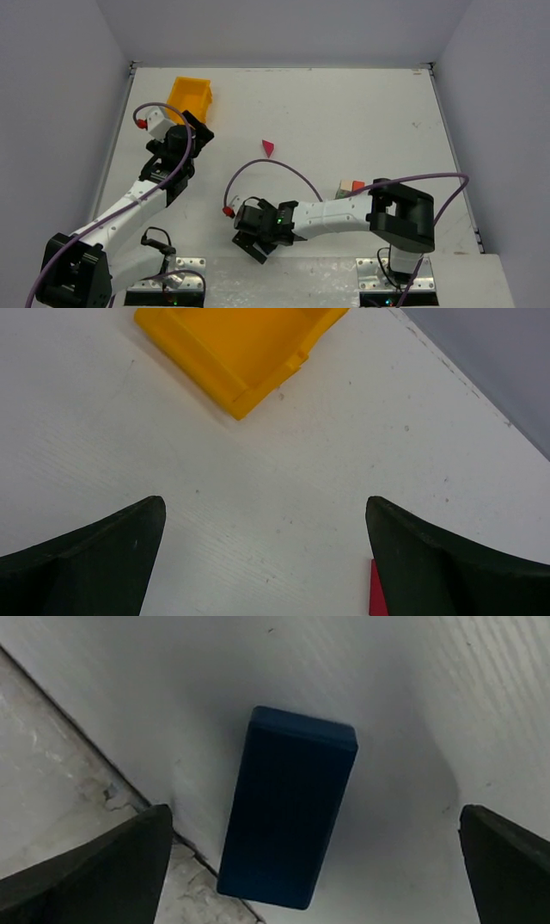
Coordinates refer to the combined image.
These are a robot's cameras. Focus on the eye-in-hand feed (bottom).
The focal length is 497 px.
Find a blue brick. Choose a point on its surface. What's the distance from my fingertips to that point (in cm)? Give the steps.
Where the fingertips would meet: at (320, 806), depth ~ 14.9 cm
Blue brick: at (287, 805), depth ~ 13.6 cm
Ahead = object depth - fingertip depth = 13.6 - 14.9 = -1.3 cm
Right of the fingertips ~ -0.9 cm
Down from the fingertips ~ -0.2 cm
Straight-line distance = sqrt(ahead**2 + right**2 + down**2) = sqrt((-1.3)**2 + (-0.9)**2 + (-0.2)**2) = 1.6 cm
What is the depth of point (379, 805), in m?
0.152
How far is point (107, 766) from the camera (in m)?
0.140
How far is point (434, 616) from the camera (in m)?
0.129
